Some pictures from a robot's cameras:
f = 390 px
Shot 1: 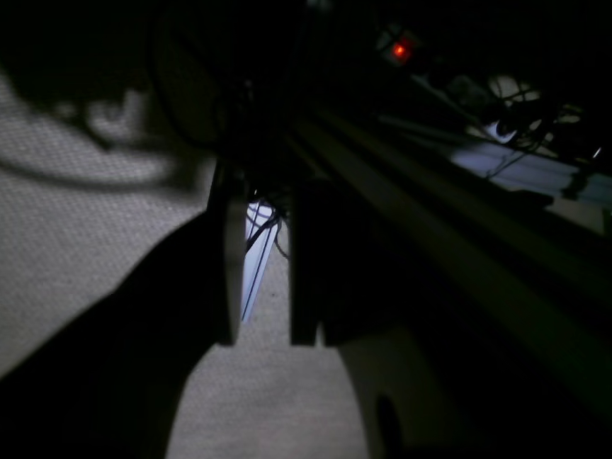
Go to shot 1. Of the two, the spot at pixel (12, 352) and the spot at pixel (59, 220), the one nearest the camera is the spot at pixel (59, 220).
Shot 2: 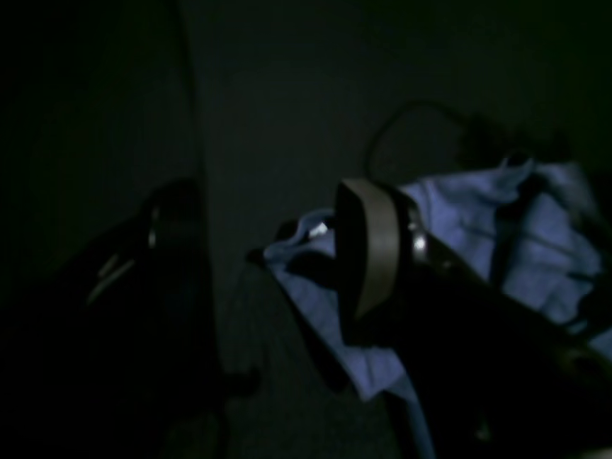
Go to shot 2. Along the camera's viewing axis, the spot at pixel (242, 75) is 14 inches out.
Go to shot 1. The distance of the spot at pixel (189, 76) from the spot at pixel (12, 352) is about 24 inches.
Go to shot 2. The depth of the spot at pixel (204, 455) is 9 inches.
